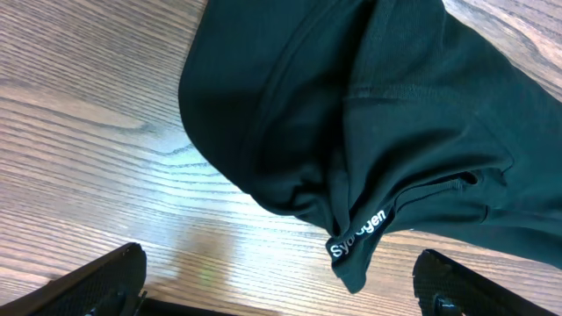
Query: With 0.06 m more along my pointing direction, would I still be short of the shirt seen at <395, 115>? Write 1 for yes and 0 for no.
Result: 1
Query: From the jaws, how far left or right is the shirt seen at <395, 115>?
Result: 0.073 m to the right
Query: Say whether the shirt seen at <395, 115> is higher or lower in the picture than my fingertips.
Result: higher
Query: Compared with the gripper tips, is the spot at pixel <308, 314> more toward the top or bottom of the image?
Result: bottom
